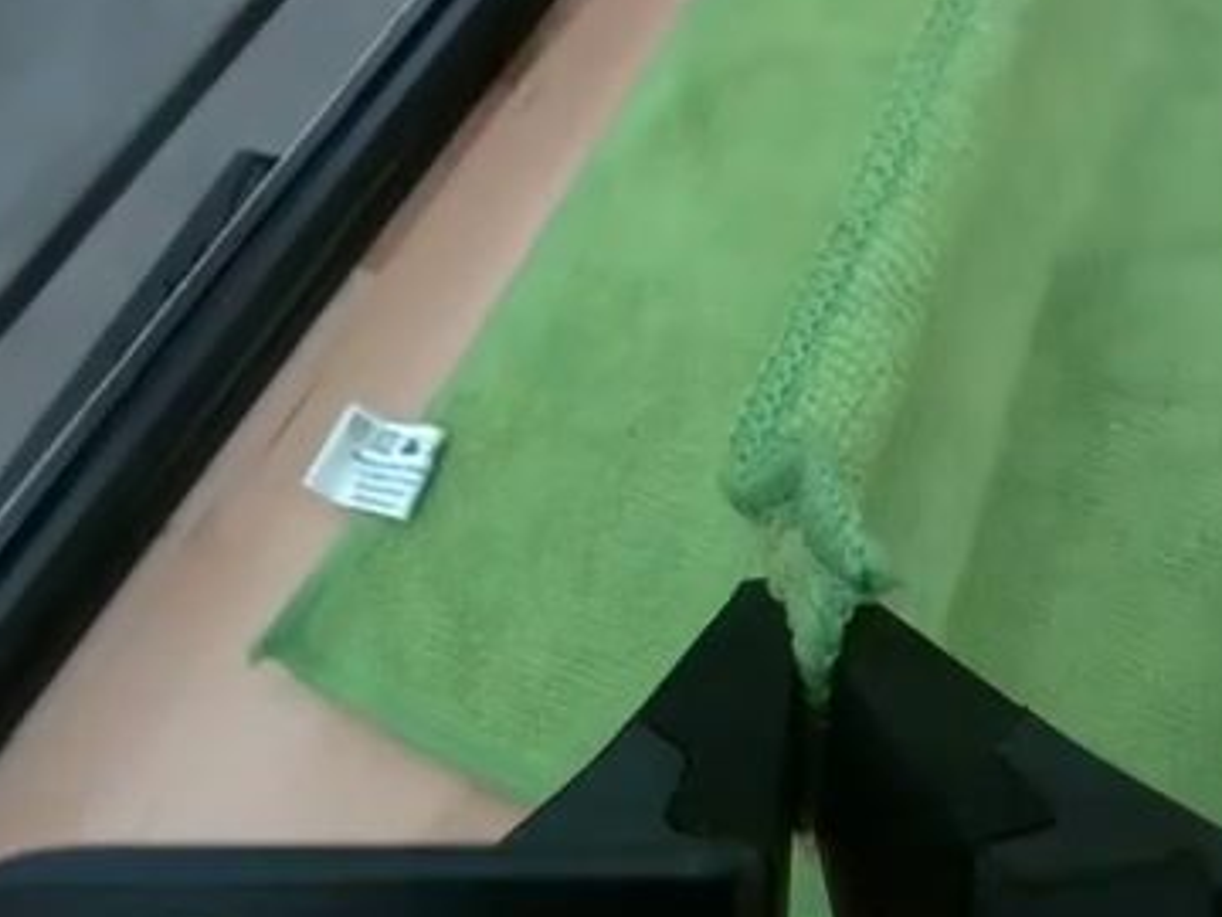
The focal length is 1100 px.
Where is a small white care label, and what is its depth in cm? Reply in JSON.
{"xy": [371, 473], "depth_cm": 23.3}
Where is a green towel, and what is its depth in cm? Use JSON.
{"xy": [1077, 219], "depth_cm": 21.3}
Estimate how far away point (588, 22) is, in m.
0.288
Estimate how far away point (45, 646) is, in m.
0.226
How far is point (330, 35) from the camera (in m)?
1.716
